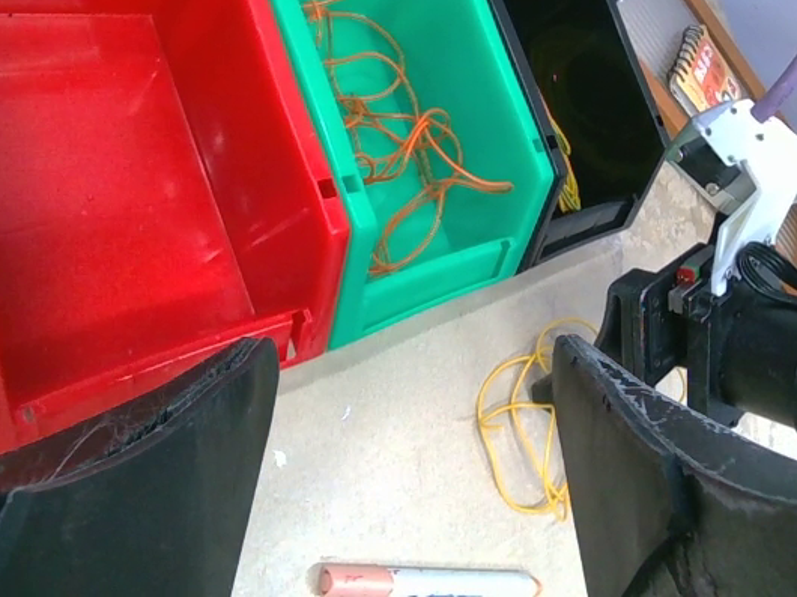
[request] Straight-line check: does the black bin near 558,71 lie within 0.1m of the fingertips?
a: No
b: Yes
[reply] a: No
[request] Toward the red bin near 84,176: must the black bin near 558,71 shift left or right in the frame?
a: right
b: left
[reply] b: left
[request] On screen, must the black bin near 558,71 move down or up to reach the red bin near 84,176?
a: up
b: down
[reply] b: down
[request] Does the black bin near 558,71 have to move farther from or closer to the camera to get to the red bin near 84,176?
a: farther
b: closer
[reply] b: closer
